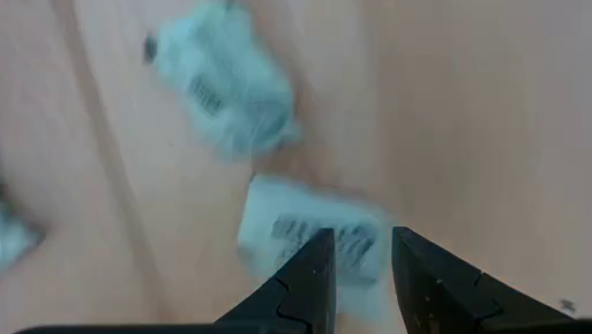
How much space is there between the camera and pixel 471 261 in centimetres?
12.6

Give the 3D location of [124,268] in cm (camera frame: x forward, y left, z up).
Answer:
(13.0, 5.8, -3.4)

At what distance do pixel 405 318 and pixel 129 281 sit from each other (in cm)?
9.3

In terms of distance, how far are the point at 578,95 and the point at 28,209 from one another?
0.610 feet

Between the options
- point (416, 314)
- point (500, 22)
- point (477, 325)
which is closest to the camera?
point (477, 325)

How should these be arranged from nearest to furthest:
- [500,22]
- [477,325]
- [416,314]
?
1. [477,325]
2. [416,314]
3. [500,22]

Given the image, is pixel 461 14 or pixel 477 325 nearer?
pixel 477 325

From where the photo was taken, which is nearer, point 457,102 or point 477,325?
point 477,325

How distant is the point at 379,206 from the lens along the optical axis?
0.408 ft

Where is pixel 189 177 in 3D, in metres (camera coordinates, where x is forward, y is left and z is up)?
(0.125, 0.034, -0.003)

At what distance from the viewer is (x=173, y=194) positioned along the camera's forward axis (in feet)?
0.414

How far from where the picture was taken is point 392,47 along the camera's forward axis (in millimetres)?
117

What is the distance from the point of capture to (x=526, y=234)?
12.4 centimetres

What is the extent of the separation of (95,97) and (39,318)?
7.9 cm

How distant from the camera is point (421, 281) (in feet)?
0.258

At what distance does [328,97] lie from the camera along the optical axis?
0.120 metres

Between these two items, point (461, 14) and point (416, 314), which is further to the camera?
point (461, 14)

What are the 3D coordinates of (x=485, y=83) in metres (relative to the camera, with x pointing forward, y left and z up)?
(0.117, -0.062, 0.027)

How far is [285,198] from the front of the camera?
0.122m

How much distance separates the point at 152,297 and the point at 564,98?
15.5 centimetres

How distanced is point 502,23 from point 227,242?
0.376 feet

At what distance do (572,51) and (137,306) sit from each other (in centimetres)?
16.9

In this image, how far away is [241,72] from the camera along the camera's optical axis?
0.386ft
